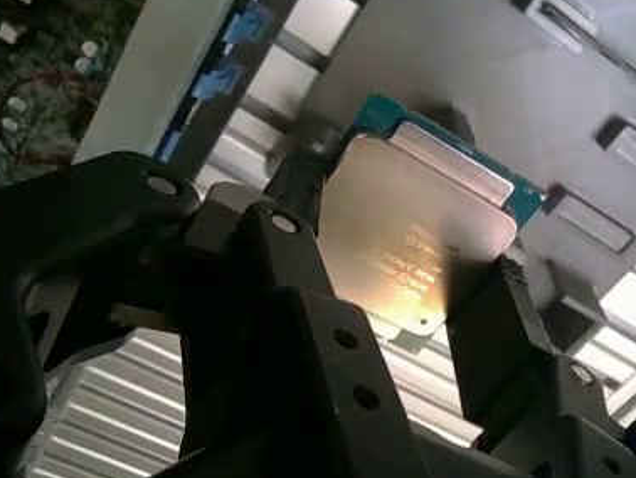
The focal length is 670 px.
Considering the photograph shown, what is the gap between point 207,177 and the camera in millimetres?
384

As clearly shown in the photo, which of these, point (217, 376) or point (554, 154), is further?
point (554, 154)

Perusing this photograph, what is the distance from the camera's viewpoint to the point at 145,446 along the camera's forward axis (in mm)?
496

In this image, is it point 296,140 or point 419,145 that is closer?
point 419,145

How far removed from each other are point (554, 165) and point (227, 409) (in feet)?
1.02

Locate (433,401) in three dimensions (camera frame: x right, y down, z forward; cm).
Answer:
(8.1, 11.4, 46.1)

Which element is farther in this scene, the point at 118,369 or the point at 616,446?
the point at 118,369

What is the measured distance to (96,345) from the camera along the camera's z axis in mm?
100

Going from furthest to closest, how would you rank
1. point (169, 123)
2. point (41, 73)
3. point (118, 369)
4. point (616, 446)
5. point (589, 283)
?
1. point (118, 369)
2. point (589, 283)
3. point (41, 73)
4. point (169, 123)
5. point (616, 446)

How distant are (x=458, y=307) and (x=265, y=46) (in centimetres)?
21.7

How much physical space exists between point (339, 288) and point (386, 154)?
3.4 cm

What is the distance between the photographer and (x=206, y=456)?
74 mm

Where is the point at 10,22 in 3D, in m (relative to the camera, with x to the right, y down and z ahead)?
(-0.135, -0.096, 0.309)

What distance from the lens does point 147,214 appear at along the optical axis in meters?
0.10

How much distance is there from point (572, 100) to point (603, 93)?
0.053ft

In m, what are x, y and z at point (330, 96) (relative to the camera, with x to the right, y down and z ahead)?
(0.007, -0.074, 0.350)

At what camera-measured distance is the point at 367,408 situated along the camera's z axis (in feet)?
0.25

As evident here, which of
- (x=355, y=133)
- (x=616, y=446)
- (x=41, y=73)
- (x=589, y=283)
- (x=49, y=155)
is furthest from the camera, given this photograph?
(x=589, y=283)

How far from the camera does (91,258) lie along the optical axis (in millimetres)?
92

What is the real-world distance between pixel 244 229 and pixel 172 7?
8.3 cm

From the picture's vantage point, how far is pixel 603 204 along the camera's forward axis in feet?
1.21

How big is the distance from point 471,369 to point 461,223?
3.1 centimetres

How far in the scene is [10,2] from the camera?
313 millimetres
